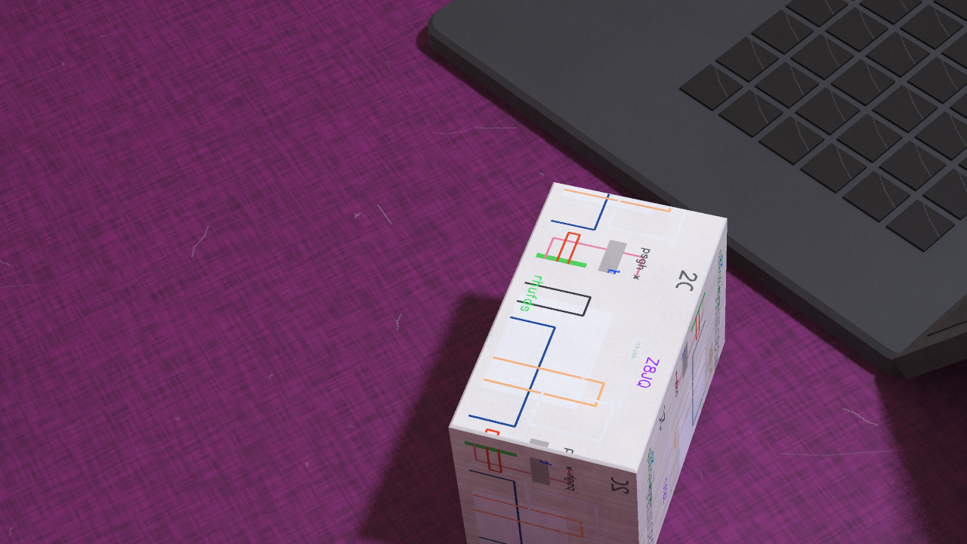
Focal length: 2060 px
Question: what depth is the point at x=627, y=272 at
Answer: 0.618 m.

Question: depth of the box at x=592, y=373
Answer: 0.596 m.

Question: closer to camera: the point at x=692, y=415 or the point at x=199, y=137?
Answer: The point at x=692, y=415.

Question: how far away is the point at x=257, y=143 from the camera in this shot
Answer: 0.753 m.

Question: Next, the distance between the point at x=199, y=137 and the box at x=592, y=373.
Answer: 0.226 m.

